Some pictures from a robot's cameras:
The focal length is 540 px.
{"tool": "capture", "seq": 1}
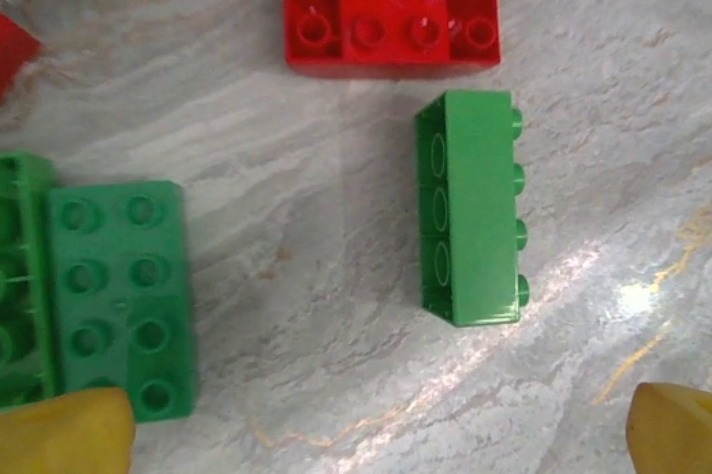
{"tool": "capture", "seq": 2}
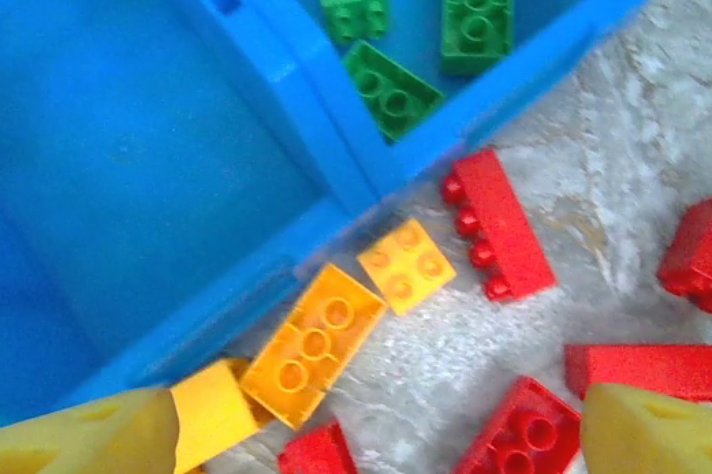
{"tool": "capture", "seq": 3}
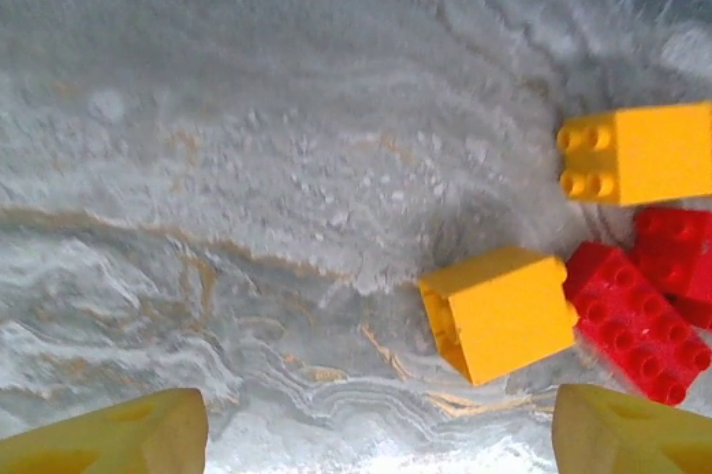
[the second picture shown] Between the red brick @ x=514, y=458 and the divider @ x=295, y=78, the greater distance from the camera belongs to the red brick.
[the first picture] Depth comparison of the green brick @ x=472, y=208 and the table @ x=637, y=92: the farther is the table.
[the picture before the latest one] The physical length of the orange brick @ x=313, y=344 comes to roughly 6 cm.
